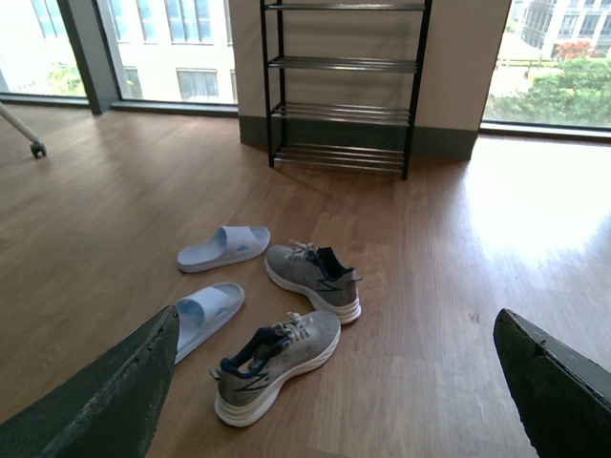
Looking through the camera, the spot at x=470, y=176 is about 1.397 m away.
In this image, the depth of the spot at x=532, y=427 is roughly 0.086 m.
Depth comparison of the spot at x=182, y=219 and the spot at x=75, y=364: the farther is the spot at x=182, y=219.
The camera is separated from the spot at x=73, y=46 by 1.876 m.
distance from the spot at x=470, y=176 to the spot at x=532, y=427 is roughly 1.445 m
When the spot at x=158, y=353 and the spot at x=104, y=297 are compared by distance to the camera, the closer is the spot at x=158, y=353.
